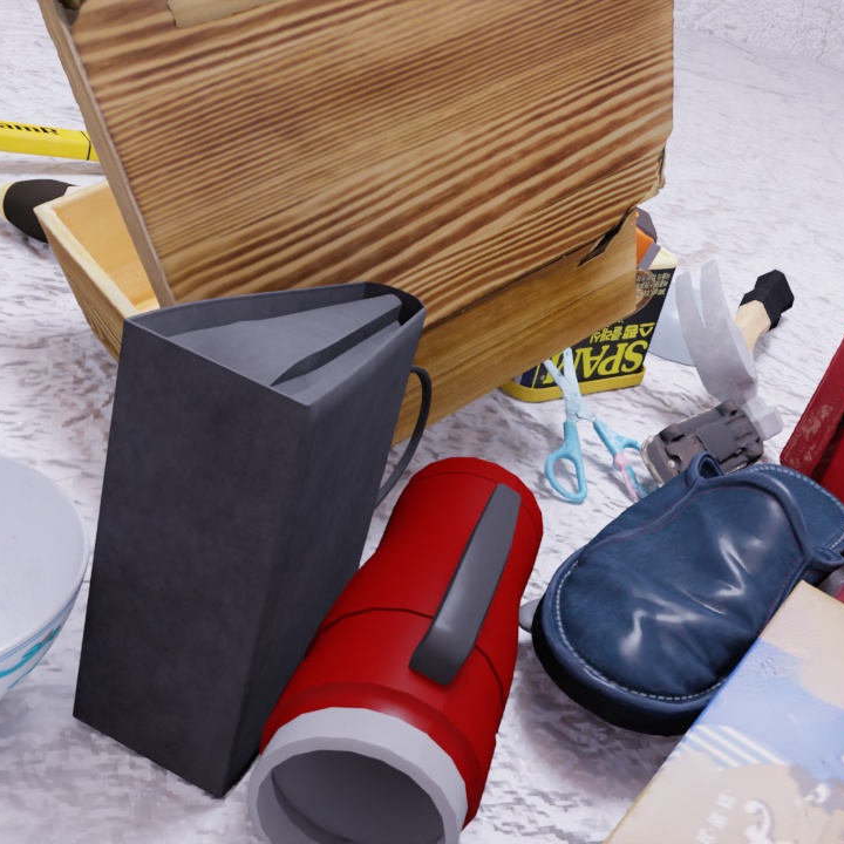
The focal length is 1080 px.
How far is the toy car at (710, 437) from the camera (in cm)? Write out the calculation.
Edge pixels: (649, 471), (755, 426)
Real span parallel to the image plane ≈ 7.7 cm
Span in the image = √((755 − 649)² + (471 − 426)²) = 115 px
Depth = focal length × real span ÷ span in the image = 1080 × 7.7 ÷ 115 = 72.3 cm
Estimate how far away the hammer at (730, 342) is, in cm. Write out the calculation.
Edge pixels: (702, 264), (770, 439)
Real span parallel to the image plane ≈ 15.8 cm
Span in the image = √((770 − 702)² + (439 − 264)²) = 188 px
Depth = focal length × real span ÷ span in the image = 1080 × 15.8 ÷ 188 = 90.8 cm
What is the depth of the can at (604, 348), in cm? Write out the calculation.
Edge pixels: (512, 398), (676, 256)
Real span parallel to the image plane ≈ 16.1 cm
Span in the image = √((676 − 512)² + (398 − 256)²) = 217 px
Depth = focal length × real span ÷ span in the image = 1080 × 16.1 ÷ 217 = 80.1 cm
